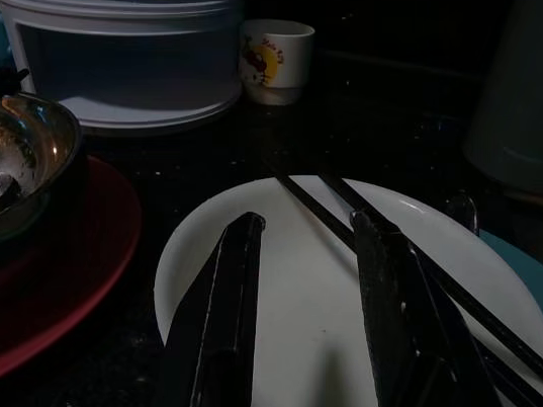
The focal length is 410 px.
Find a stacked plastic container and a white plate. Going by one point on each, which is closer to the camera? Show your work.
Stacked plastic container: at (120, 27), depth ≈ 32.9 cm
White plate: at (307, 302), depth ≈ 20.3 cm
Compare the depths: 20.3 < 32.9
Closer to the camera: white plate
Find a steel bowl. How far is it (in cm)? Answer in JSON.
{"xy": [4, 164], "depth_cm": 23.5}
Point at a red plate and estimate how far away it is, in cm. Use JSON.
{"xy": [46, 291], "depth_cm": 19.6}
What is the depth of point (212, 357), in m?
0.063
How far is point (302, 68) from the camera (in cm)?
44.3
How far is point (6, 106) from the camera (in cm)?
23.7
